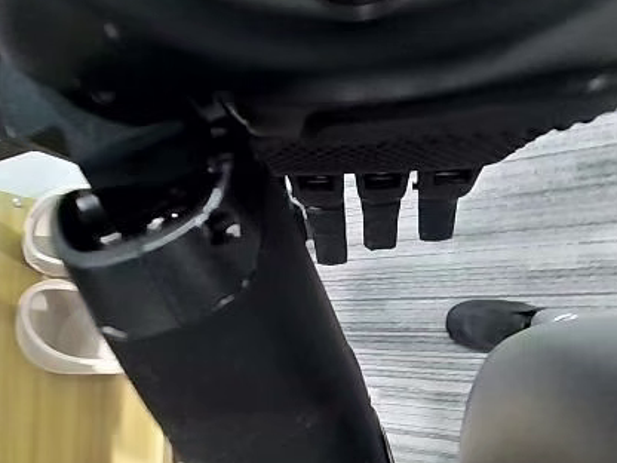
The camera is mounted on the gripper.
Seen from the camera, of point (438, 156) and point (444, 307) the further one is point (444, 307).
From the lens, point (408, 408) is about 606 mm away.
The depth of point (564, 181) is 596 mm.
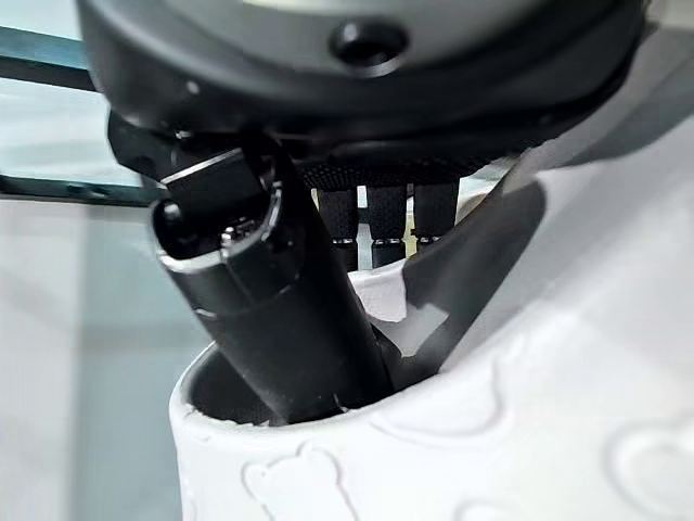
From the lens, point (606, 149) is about 70 mm away.
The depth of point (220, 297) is 58 mm.
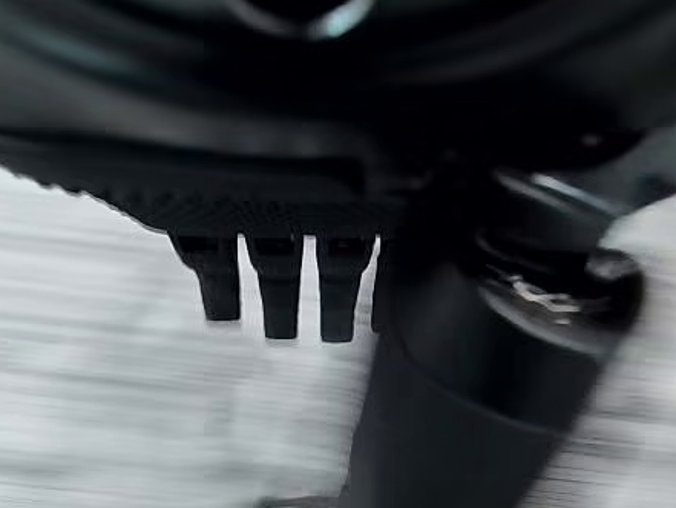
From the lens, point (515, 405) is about 68 mm away.
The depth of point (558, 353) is 66 mm.
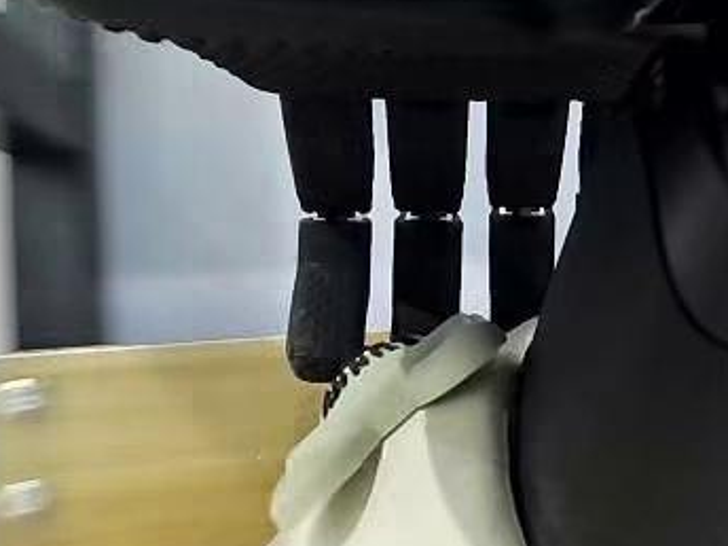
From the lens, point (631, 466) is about 65 mm away.
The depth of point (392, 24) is 63 mm.
